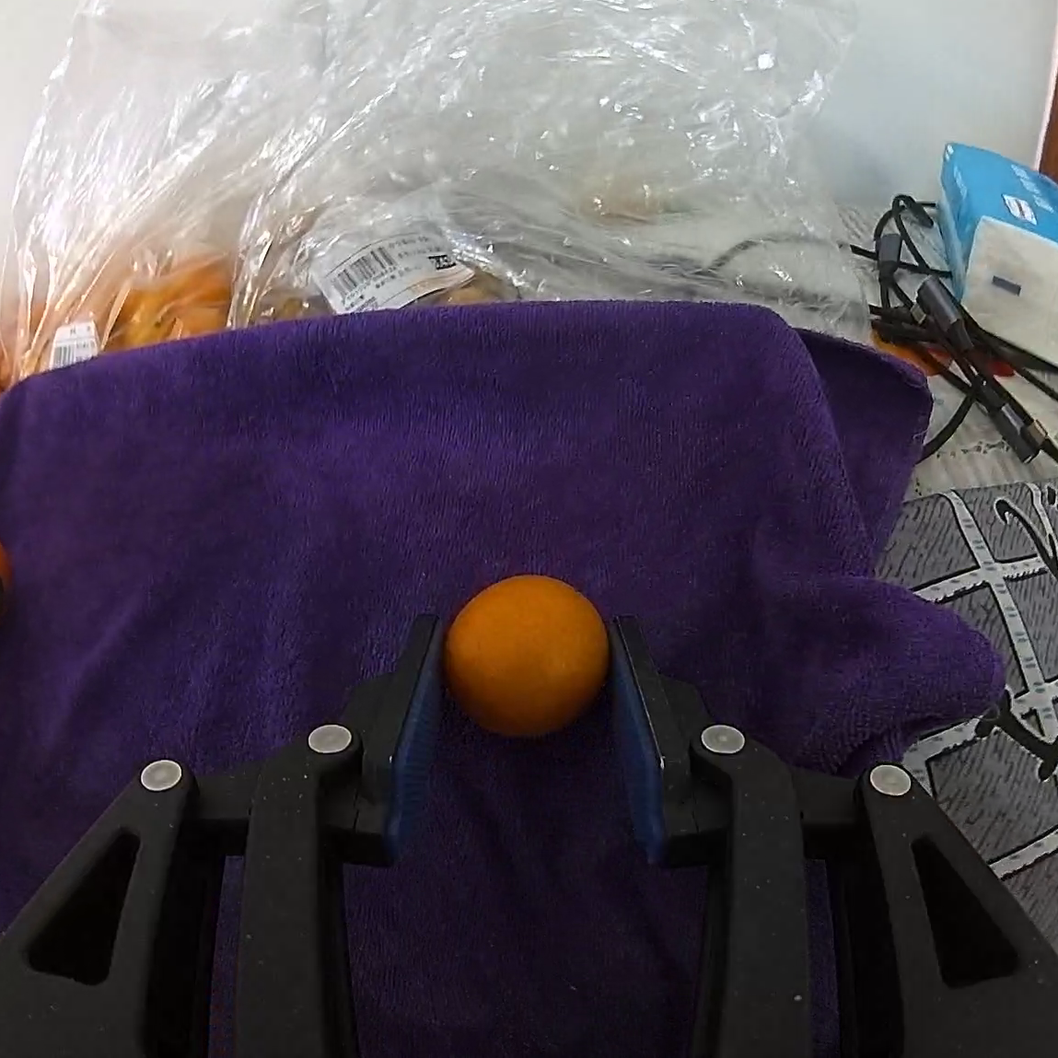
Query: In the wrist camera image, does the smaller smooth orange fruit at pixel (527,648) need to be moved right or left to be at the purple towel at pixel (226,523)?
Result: left
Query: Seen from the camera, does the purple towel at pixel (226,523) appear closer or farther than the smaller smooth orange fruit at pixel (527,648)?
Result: farther
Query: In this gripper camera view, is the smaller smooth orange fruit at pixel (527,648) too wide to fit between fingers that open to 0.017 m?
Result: Yes
